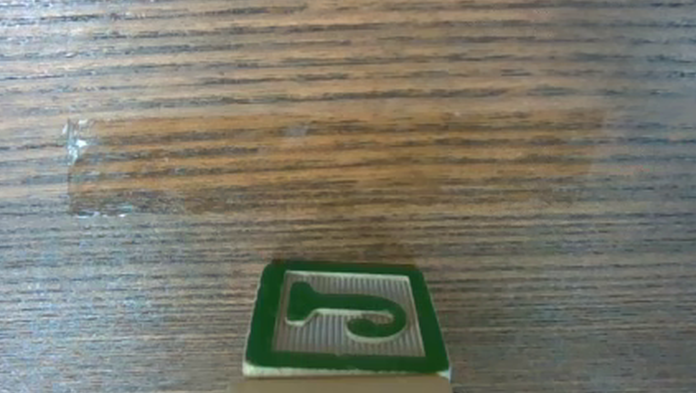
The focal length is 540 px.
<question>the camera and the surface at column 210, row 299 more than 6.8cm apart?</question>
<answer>yes</answer>
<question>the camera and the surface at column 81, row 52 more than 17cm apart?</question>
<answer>no</answer>
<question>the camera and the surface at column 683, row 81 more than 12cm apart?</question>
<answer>no</answer>
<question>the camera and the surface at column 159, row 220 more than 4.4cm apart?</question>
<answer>yes</answer>
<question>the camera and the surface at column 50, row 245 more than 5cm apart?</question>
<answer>yes</answer>
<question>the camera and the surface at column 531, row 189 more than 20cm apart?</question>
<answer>no</answer>
